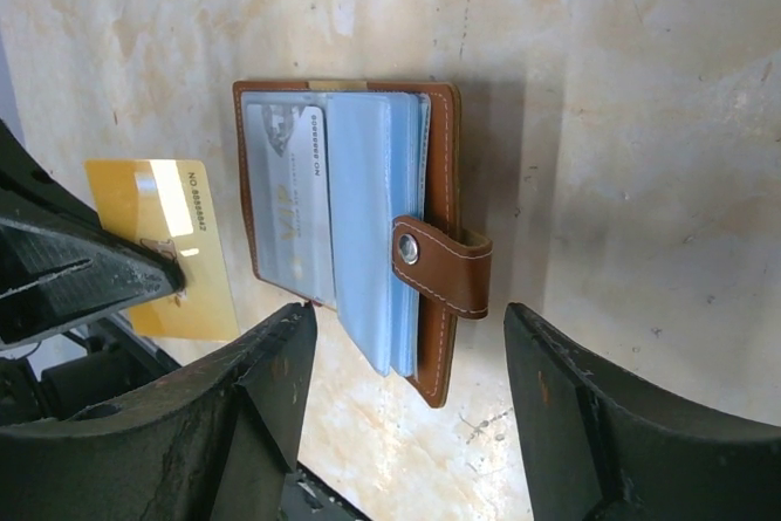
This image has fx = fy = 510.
(1) Figure out whether the gold card lies left or right of the hand. Use a full sentence.
Solution: To reach the gold card, the hand has to go left.
(2) how far forward must the claw go to be level with the gold card
Use a full sentence.
Solution: In the pointing direction, the distance still to close between the jaws and the gold card is 6.8 centimetres.
